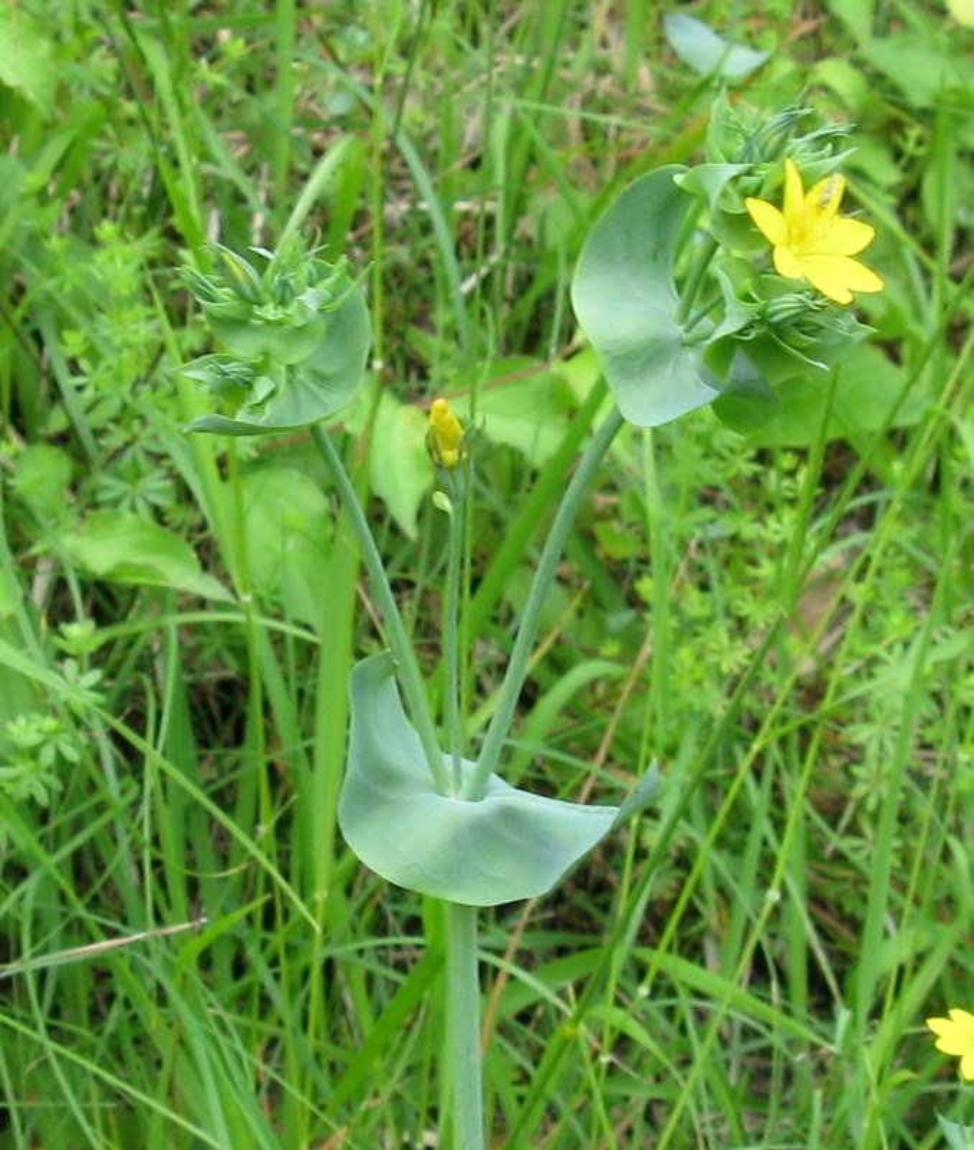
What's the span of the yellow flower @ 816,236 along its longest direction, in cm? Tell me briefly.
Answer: Probably 2.2 centimeters.
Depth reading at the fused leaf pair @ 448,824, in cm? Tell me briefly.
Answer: Somewhere near 35.6 centimeters.
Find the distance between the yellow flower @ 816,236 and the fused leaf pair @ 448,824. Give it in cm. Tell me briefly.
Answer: Straight line: 11.4 centimeters.
